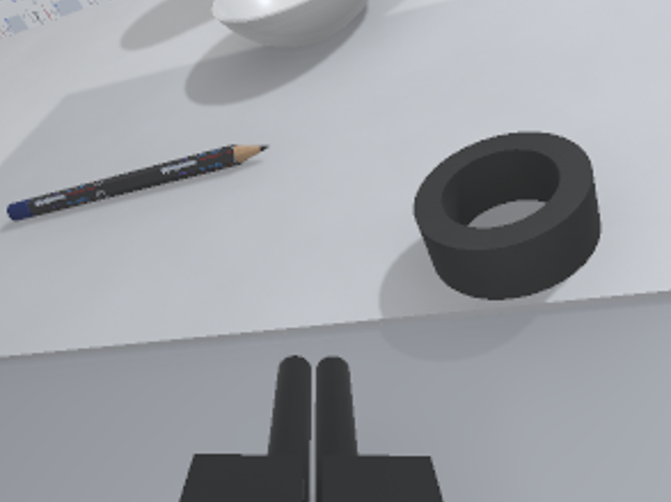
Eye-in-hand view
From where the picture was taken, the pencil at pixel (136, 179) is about 306 millimeters away.
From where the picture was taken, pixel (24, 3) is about 1381 millimeters away.
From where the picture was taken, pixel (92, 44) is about 500 millimeters away.
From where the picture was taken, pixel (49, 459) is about 210 millimeters away.
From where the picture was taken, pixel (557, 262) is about 177 millimeters away.
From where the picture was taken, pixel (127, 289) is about 258 millimeters away.
